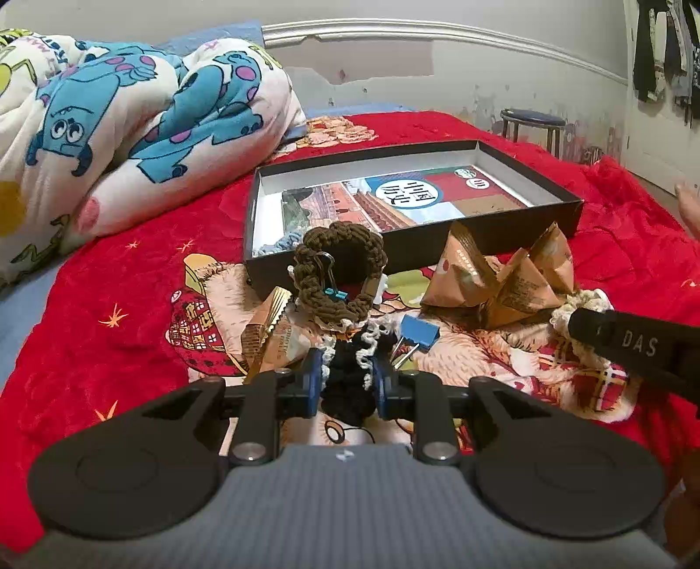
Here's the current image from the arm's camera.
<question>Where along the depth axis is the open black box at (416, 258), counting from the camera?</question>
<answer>Roughly 252 mm</answer>
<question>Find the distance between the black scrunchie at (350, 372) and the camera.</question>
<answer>Roughly 138 mm</answer>
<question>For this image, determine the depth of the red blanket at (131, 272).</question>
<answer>Roughly 294 mm</answer>
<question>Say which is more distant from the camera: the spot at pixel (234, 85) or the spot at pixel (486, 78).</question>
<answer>The spot at pixel (486, 78)</answer>
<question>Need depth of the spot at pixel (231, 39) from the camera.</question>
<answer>Roughly 490 mm</answer>
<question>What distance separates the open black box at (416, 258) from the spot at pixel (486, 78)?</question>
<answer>Roughly 1570 mm</answer>
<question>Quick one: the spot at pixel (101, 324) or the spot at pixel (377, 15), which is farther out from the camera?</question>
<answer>The spot at pixel (377, 15)</answer>
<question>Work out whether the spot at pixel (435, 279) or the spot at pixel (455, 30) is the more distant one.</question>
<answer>The spot at pixel (455, 30)</answer>
